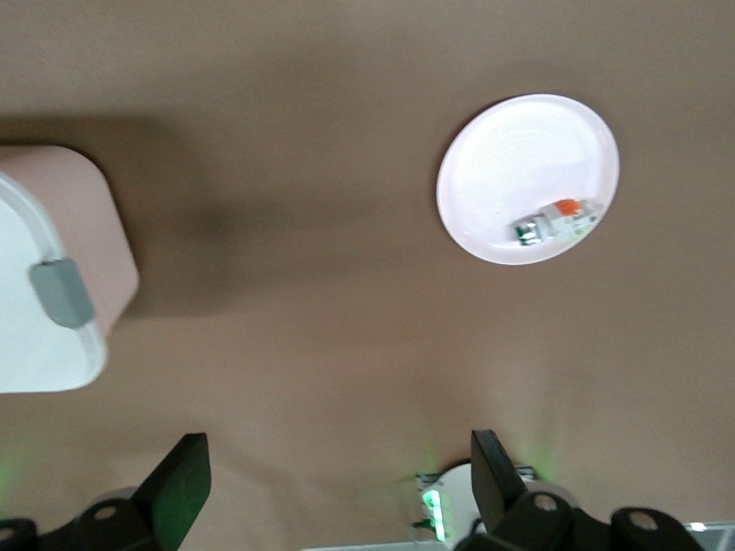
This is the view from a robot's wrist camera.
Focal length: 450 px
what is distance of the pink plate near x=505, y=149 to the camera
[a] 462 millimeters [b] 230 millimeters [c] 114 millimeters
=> [a]
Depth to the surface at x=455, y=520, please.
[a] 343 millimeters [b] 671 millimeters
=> [b]
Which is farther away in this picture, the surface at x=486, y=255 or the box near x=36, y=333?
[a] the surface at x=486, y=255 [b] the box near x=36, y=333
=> [a]
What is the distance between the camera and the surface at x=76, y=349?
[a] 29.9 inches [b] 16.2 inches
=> [b]
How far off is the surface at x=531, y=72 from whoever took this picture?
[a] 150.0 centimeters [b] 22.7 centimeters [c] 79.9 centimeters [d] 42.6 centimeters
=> [d]
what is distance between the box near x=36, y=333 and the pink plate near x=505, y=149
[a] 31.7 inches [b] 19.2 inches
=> [b]
